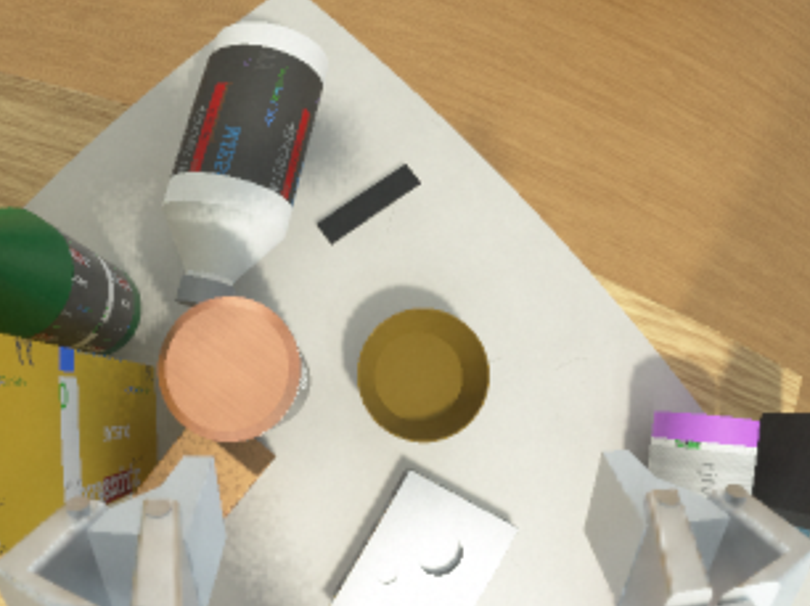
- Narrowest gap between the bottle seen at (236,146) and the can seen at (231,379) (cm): 1 cm
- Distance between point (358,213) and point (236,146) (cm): 9 cm
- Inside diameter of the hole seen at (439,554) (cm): 3 cm
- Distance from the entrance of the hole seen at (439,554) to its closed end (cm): 1 cm
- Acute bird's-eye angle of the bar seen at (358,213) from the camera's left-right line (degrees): 37°
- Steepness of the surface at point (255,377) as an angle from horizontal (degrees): 0°
